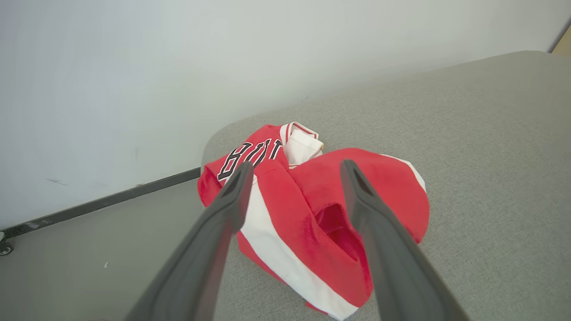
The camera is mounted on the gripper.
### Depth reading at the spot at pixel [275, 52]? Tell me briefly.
About 57.7 cm from the camera.

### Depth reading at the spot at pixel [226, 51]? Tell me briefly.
About 54.5 cm from the camera.

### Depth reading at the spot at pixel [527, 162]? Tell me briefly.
About 28.8 cm from the camera.

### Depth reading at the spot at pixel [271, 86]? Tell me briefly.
About 59.6 cm from the camera.

